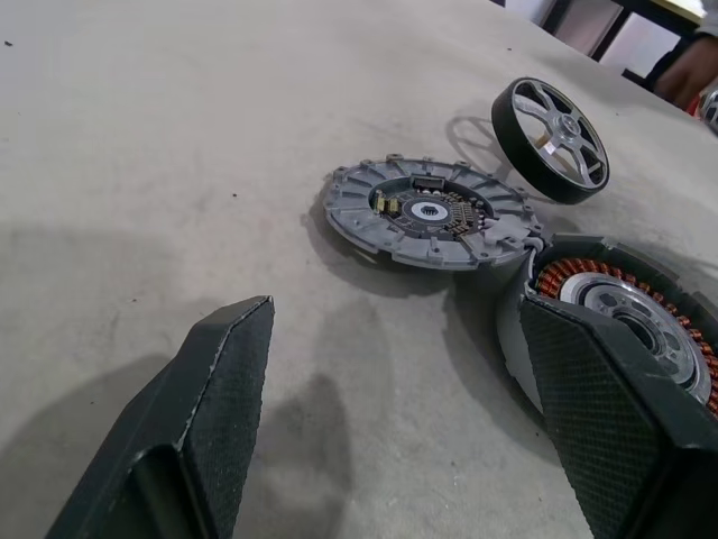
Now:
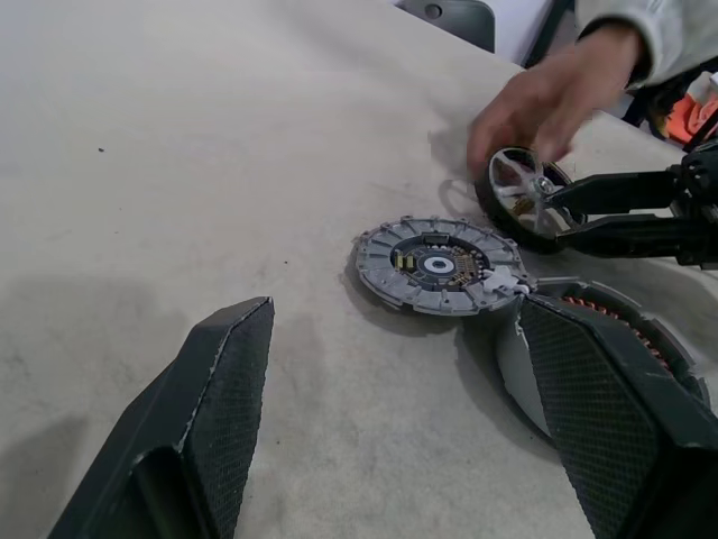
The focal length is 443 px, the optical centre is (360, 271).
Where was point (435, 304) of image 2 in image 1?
[422, 254]
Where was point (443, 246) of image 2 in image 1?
[437, 191]
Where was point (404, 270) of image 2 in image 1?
[385, 213]
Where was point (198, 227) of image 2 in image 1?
[122, 144]
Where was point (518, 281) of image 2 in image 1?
[530, 233]
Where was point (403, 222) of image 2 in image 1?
[389, 161]
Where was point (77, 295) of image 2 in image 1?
out of view
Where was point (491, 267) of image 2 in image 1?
[495, 216]
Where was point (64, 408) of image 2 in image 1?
out of view
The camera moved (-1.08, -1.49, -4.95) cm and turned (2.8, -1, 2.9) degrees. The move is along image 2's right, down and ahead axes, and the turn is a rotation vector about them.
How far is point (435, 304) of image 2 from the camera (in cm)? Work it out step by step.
In image 1: (422, 254)
Lens distortion: small
Without the rotation = (422, 254) rotated by (-2.8, 1, -2.9) degrees = (429, 272)
Parallax in y = 272 − 304 = -32 px
Pixels from centre = 272 − 271 = 1 px
Depth = (focal length × move down − pixels from centre × move ahead) / parallax = (443 × (-1.49) − 1 × (-4.95)) / (-32) = (-660.07 − (-4.95)) / (-32) = -655.12 / (-32) = 20.5 cm
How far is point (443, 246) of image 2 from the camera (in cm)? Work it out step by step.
In image 1: (437, 191)
Lens distortion: small
Without the rotation = (437, 191) rotated by (-2.8, 1, -2.9) degrees = (441, 209)
Parallax in y = 209 − 246 = -37 px
Pixels from centre = 209 − 271 = -62 px
Depth = (focal length × move down − pixels from centre × move ahead) / parallax = (443 × (-1.49) − (-62) × (-4.95)) / (-37) = (-660.07 − 306.9) / (-37) = -966.97 / (-37) = 26.1 cm
